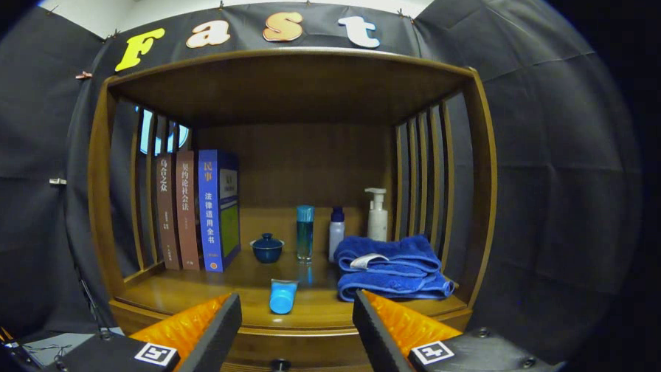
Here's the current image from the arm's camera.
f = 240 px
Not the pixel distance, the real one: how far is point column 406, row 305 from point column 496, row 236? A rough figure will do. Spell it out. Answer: Six hundred seventy-five millimetres.
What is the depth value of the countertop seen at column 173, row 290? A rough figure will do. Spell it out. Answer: Two hundred ninety-two millimetres.
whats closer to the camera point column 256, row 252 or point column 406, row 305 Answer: Point column 406, row 305.
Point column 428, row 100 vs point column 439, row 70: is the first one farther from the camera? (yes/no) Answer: Yes.
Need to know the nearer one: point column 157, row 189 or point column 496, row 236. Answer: Point column 157, row 189.
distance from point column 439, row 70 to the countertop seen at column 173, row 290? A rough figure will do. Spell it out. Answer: Five hundred forty-five millimetres.
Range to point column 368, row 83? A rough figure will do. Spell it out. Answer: Three hundred thirty-nine millimetres.
